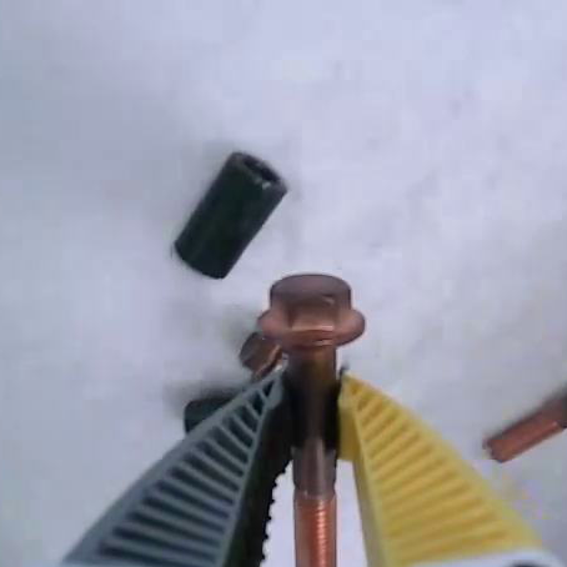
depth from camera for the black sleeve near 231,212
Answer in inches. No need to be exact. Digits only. 6
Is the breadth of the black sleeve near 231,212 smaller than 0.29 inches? No.
